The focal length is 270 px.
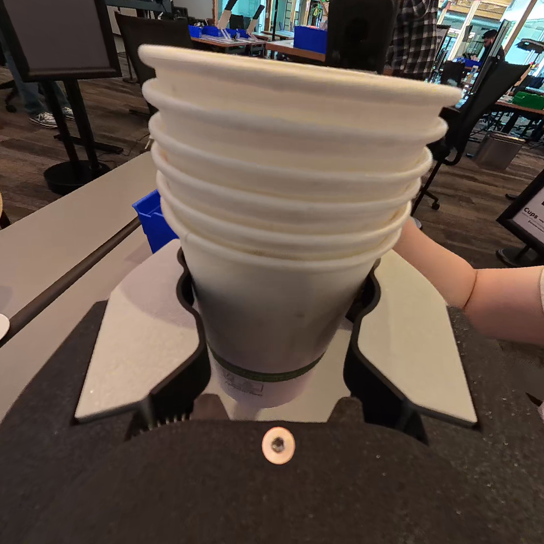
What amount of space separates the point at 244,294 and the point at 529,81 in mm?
6760

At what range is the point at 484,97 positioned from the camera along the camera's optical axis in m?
1.582

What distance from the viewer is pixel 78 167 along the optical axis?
1750 mm

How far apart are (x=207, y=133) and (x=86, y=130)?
240.5cm

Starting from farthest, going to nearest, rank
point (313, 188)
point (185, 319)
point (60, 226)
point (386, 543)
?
point (60, 226)
point (185, 319)
point (313, 188)
point (386, 543)

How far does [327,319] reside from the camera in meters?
0.100

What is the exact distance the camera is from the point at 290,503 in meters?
0.045

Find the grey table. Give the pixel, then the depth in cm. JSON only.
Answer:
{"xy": [46, 247], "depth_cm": 44.5}

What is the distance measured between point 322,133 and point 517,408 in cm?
7.4

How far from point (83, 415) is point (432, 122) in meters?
0.102

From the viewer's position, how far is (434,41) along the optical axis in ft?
5.378

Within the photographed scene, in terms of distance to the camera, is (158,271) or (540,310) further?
(540,310)

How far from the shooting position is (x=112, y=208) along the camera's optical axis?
544mm

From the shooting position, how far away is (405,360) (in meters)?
0.070

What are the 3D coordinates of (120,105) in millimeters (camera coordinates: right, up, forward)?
(-1769, 1977, 3116)

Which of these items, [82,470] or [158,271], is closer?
[82,470]

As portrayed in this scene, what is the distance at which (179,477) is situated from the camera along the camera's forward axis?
4.8 cm

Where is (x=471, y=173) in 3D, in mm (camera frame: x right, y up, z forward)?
(2557, 1281, 3283)
